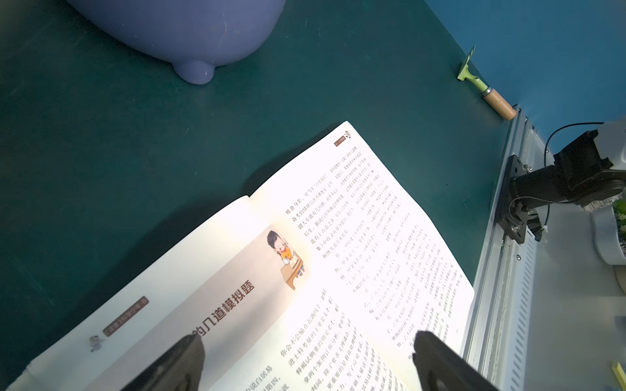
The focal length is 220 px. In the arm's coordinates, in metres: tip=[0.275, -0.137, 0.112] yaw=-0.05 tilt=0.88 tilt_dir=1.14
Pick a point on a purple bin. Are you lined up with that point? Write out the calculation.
Purple bin: at (201, 34)
Going straight down, the gripper lands at: (269, 307)
Gap right in the picture ≈ -0.070 m
Gap up in the picture ≈ 0.180 m
Picture right, in the arm's axes = (cos(yaw), sin(yaw)) = (cos(-0.05), sin(-0.05)) = (0.999, -0.050)
Picture up, in the arm's axes = (-sin(yaw), cos(yaw)) = (0.050, 0.999)
Move = gap right × picture right + gap up × picture up = -0.070 × (0.999, -0.050) + 0.180 × (0.050, 0.999) = (-0.061, 0.183) m
Goal = tip + move = (0.275, -0.137) + (-0.061, 0.183) = (0.214, 0.046) m
Length of the move = √((-0.061)² + 0.183²) = 0.193 m
Lined up (within 0.02 m)? 0.193 ≥ 0.02, so no
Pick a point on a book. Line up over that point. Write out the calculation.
Book: at (307, 282)
Going straight down, the gripper lands at: (269, 307)
Gap right in the picture ≈ 0.032 m
Gap up in the picture ≈ 0.016 m
Picture right, in the arm's axes = (cos(yaw), sin(yaw)) = (cos(-0.05), sin(-0.05)) = (0.999, -0.050)
Picture up, in the arm's axes = (-sin(yaw), cos(yaw)) = (0.050, 0.999)
Move = gap right × picture right + gap up × picture up = 0.032 × (0.999, -0.050) + 0.016 × (0.050, 0.999) = (0.033, 0.014) m
Goal = tip + move = (0.275, -0.137) + (0.033, 0.014) = (0.308, -0.123) m
Length of the move = √(0.033² + 0.014²) = 0.036 m
Lined up before the move (within 0.02 m)? 0.036 ≥ 0.02, so no
